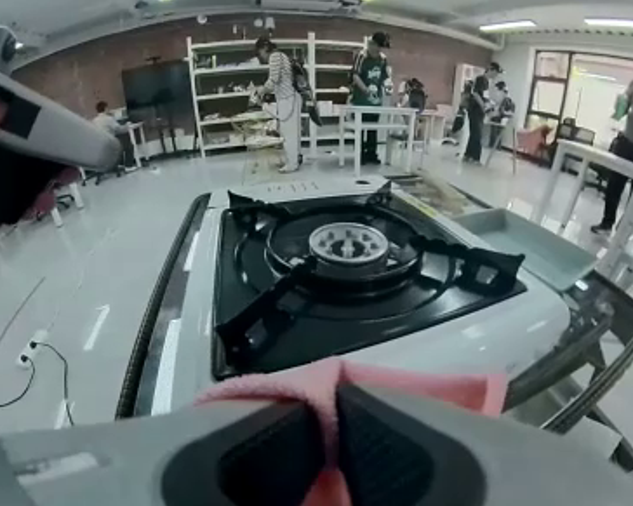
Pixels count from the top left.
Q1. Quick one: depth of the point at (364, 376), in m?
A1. ~0.110m

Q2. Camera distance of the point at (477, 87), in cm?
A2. ~340.8cm

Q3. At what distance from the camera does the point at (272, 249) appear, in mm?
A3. ~199mm

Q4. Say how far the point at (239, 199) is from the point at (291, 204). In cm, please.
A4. ~6.1cm

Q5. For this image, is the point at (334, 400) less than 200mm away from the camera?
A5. Yes

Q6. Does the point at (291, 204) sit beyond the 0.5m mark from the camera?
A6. No

